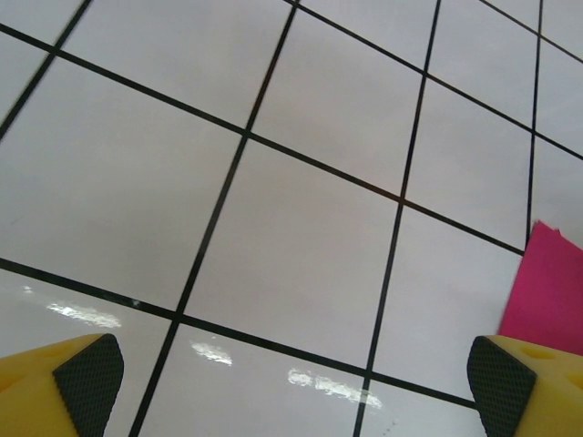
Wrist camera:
Q: lateral offset of the pink paper near (x=543, y=313) from the end effector's fingertips. (Unit: cm) Just the number. Positive means right.
=> 16.1
Along the approach axis, how far is the pink paper near (x=543, y=313) ahead of the jaws in cm? Just the number.
=> 11.2
